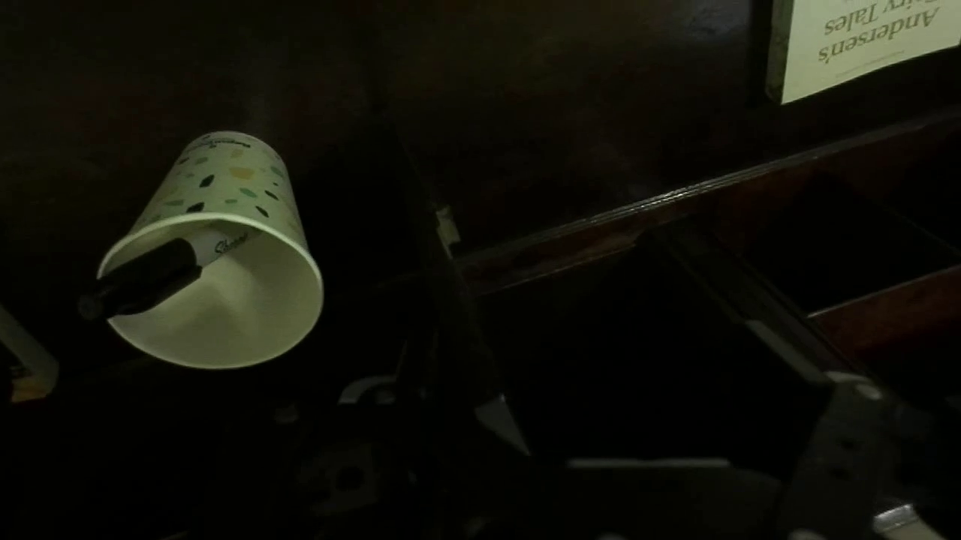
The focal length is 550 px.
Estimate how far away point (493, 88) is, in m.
0.330
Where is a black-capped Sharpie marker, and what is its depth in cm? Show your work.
Position in the image: (161, 273)
Edge pixels: (157, 247), (178, 290)
Apparent size = √((178 − 157)² + (290 − 247)²) = 48 px
Real size ≈ 2.0 cm
Distance from the camera = focal length × real size ÷ apparent size = 550 × 2.0 ÷ 48 = 22.9 cm
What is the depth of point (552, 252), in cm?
41.9
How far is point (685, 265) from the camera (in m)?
0.391
